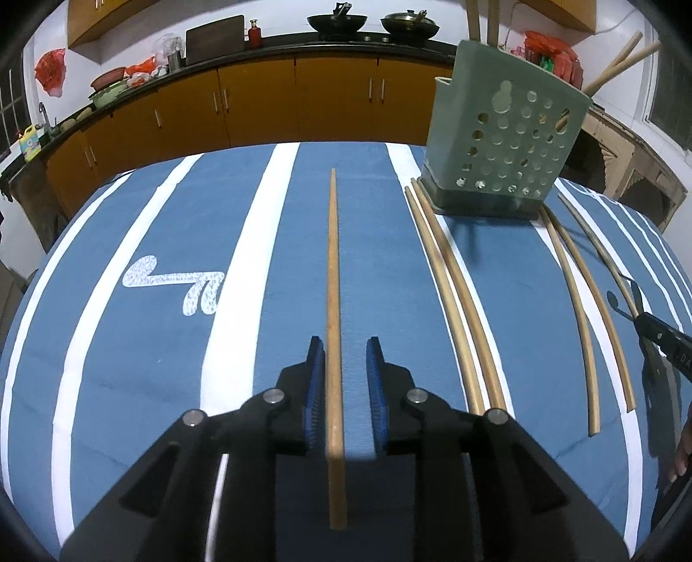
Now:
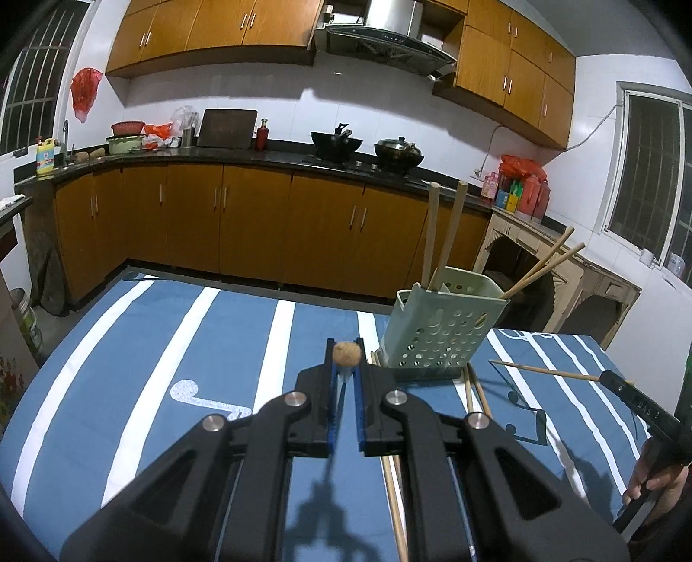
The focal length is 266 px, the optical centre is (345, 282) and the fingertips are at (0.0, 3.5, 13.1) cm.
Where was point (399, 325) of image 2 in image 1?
[449, 115]
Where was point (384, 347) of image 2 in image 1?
[430, 165]
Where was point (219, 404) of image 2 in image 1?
[180, 276]
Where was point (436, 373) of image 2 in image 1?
[508, 208]
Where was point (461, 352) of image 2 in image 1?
[541, 174]
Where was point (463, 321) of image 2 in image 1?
[541, 114]
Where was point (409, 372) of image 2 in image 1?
[472, 200]
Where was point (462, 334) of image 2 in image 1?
[542, 139]
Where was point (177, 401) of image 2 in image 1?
[129, 288]
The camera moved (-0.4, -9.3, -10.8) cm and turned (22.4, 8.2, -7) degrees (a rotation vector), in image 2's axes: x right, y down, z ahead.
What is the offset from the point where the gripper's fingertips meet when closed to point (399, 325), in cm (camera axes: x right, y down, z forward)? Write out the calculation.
In image 1: (449, 115)
Lens distortion: too large to triangulate
Estimated depth ≈ 30.1 cm
Right of the camera ≈ 6.3 cm
Down from the camera ≈ 5.0 cm
Offset = (right, down, depth) - fingertips = (6.3, 5.0, 30.1) - (0.0, 3.5, 13.1) = (6.3, 1.5, 17.0) cm
Would closing now pinch that exact spot? no
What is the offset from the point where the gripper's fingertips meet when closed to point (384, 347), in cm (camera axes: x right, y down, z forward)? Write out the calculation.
In image 1: (430, 165)
Lens distortion: too large to triangulate
Estimated depth ≈ 34.2 cm
Right of the camera ≈ 5.2 cm
Down from the camera ≈ 8.6 cm
Offset = (right, down, depth) - fingertips = (5.2, 8.6, 34.2) - (0.0, 3.5, 13.1) = (5.2, 5.1, 21.1) cm
Would closing now pinch that exact spot? no
